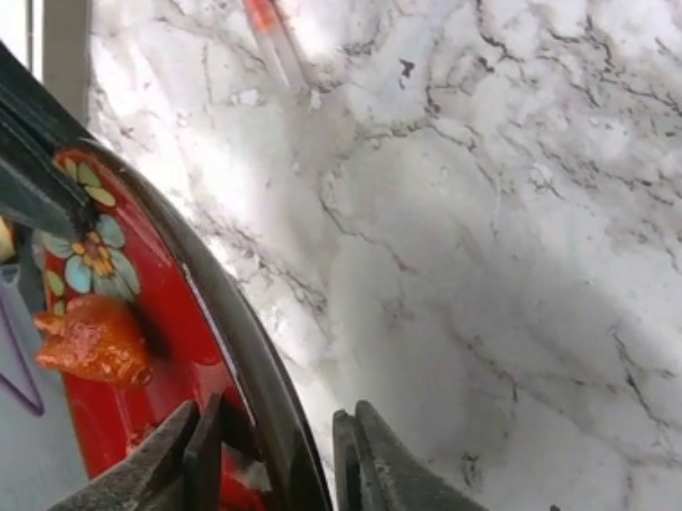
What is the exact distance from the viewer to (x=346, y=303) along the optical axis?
27.6cm

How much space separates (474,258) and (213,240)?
0.492ft

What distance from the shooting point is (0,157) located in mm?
160

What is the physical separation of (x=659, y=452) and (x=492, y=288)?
0.068m

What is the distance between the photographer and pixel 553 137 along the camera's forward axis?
0.207 meters

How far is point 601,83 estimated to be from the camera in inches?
7.69

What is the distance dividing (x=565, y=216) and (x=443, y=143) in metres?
0.049

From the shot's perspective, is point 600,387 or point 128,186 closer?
point 128,186

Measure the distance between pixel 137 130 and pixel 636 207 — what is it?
26.9 centimetres

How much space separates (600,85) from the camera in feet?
0.642

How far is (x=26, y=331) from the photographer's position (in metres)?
0.550

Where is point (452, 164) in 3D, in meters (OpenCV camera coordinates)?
(0.036, -0.029, 0.233)

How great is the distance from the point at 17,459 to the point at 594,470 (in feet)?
1.867

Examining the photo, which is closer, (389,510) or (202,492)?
(389,510)

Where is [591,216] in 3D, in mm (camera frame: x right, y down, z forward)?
(69, -10, 201)

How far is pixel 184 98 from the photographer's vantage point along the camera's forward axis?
342 mm

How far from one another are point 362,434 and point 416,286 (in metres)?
0.138

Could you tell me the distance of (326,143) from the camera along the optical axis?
10.80 inches

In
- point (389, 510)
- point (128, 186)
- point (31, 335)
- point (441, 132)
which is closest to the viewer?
point (389, 510)

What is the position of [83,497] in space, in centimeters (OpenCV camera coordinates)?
(-3.3, 3.1, 8.7)

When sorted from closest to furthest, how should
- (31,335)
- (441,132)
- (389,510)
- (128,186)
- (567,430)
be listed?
(389,510) → (128,186) → (567,430) → (441,132) → (31,335)

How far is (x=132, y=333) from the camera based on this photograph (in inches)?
6.41

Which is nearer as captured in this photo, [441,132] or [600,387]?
[600,387]
